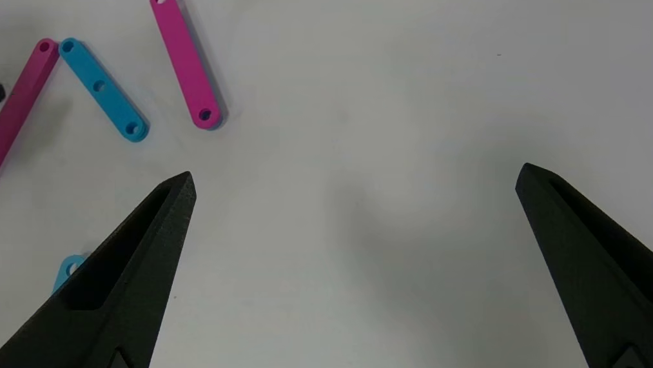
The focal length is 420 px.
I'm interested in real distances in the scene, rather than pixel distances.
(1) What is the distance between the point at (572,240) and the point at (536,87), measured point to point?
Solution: 0.206 m
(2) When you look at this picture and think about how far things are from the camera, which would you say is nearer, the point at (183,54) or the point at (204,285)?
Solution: the point at (204,285)
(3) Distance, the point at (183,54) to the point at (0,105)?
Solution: 0.166 m
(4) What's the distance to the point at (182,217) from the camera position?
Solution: 0.117 m
